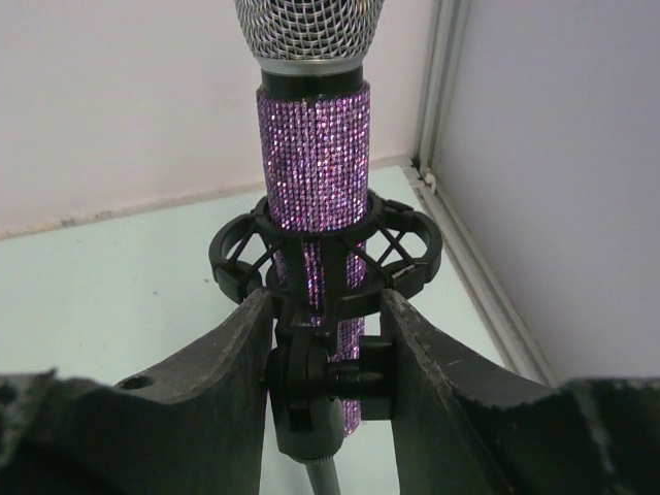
camera-nearest of the spot at pixel column 8, row 192 and the spot at pixel column 310, row 281 ... spot at pixel column 310, row 281
depth reading for the spot at pixel column 486, row 288 (metres) ... 0.509
estimated 3D distance, the spot at pixel column 561, row 157 to the spot at pixel column 614, row 83 (metres) ... 0.081
far object the spot at pixel column 515, row 199 vs the spot at pixel column 561, row 157 ... spot at pixel column 515, row 199
front-most of the spot at pixel column 237, row 69, the spot at pixel column 614, row 83 ... spot at pixel column 614, row 83
straight-line distance the spot at pixel column 486, row 288 to the spot at pixel column 237, row 69 (metres) ... 0.385
